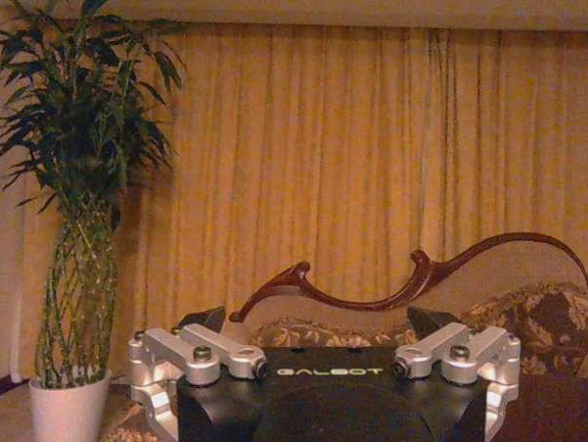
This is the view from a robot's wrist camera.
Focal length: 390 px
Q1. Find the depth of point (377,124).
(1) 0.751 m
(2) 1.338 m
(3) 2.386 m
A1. (3)

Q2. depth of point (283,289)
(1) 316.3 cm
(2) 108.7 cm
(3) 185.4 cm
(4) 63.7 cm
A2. (3)

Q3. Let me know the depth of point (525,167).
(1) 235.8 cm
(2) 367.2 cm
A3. (1)

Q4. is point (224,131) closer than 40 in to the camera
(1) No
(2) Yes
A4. (1)

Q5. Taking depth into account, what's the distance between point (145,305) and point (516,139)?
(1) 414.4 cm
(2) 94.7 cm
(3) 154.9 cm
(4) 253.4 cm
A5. (4)

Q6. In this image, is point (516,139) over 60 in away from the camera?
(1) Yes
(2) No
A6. (1)

